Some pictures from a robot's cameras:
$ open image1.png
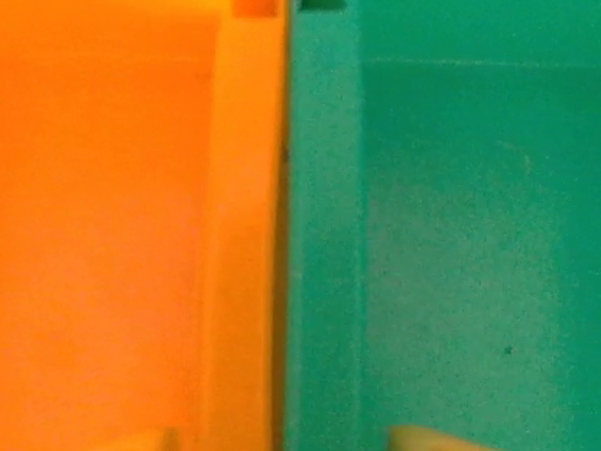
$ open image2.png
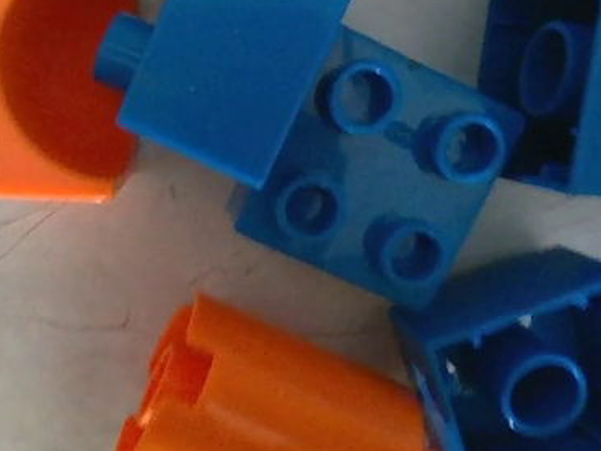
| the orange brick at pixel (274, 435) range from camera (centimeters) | 8.6 |
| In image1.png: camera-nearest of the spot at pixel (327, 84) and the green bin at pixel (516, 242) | spot at pixel (327, 84) |
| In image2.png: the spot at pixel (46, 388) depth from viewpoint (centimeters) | 10.9 |
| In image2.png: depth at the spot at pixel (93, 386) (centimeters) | 11.0 |
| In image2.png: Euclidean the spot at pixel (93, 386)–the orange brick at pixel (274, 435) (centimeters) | 4.1 |
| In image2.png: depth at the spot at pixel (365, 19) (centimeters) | 10.7 |
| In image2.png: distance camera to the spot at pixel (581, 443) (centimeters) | 10.4 |
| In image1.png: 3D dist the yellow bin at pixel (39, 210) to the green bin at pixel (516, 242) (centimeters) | 12.9 |
